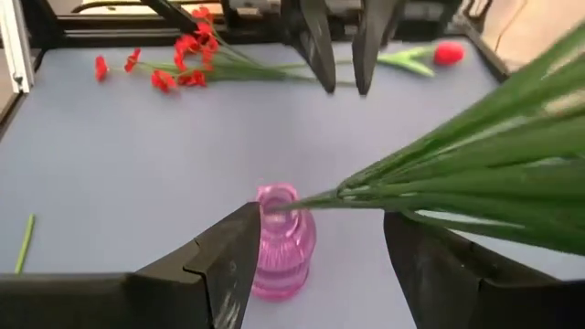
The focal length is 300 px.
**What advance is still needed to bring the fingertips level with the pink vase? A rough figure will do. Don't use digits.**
Eight centimetres.

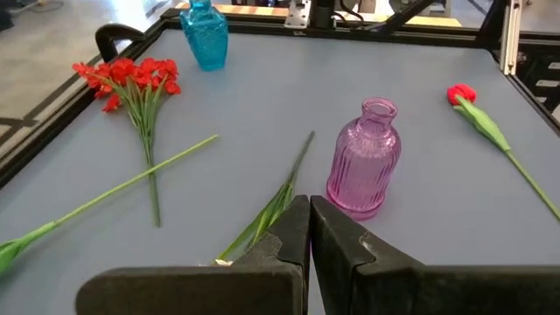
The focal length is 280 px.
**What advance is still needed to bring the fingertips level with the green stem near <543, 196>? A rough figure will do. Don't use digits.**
Twenty-one centimetres.

